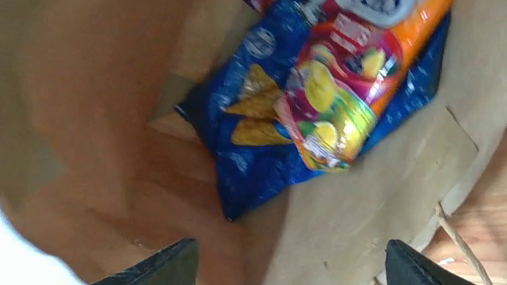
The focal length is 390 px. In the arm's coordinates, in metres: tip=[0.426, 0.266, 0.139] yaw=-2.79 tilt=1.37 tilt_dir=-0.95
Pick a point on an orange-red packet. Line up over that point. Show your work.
Orange-red packet: pixel (383, 10)
Where the gripper would land: (461, 281)
Error right in the picture ≈ 0.000 m
Error up in the picture ≈ 0.174 m
Picture right, in the arm's axes = (cos(yaw), sin(yaw)) = (cos(-2.79), sin(-2.79)) = (-0.939, -0.344)
Picture up, in the arm's axes = (-sin(yaw), cos(yaw)) = (0.344, -0.939)
Move = error right · picture right + error up · picture up = 0.000 · (-0.939, -0.344) + 0.174 · (0.344, -0.939) = (0.060, -0.163) m
New position = tip + move = (0.426, 0.266) + (0.060, -0.163) = (0.486, 0.103) m
Distance to move = √(0.060² + (-0.163)²) = 0.174 m
Lined up already (within 0.02 m)? 0.174 ≥ 0.02, so no
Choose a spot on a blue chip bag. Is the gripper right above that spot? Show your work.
Blue chip bag: pixel (229, 110)
Where the gripper would land: (461, 281)
Error right in the picture ≈ -0.180 m
Error up in the picture ≈ 0.183 m
Picture right, in the arm's axes = (cos(yaw), sin(yaw)) = (cos(-2.79), sin(-2.79)) = (-0.939, -0.344)
Picture up, in the arm's axes = (-sin(yaw), cos(yaw)) = (0.344, -0.939)
Move = error right · picture right + error up · picture up = -0.180 · (-0.939, -0.344) + 0.183 · (0.344, -0.939) = (0.232, -0.110) m
New position = tip + move = (0.426, 0.266) + (0.232, -0.110) = (0.658, 0.156) m
Distance to move = √(0.232² + (-0.110)²) = 0.257 m
Lined up (within 0.02 m)? 0.257 ≥ 0.02, so no
